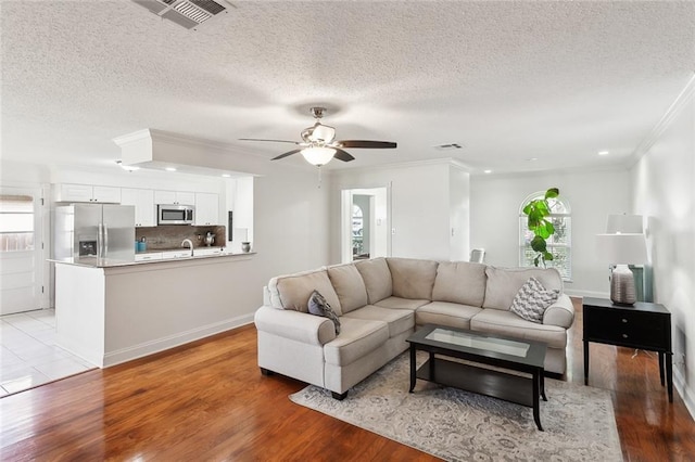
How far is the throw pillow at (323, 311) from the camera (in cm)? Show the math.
Opposite edges: (308, 299), (340, 325)
True span ≈ 37.1 cm
Span in the image = √((340 − 308)² + (325 − 299)²) = 41 px
Focal length ≈ 360 px
Depth = focal length × true span ÷ span in the image = 360 × 37.1 ÷ 41 = 325.8 cm
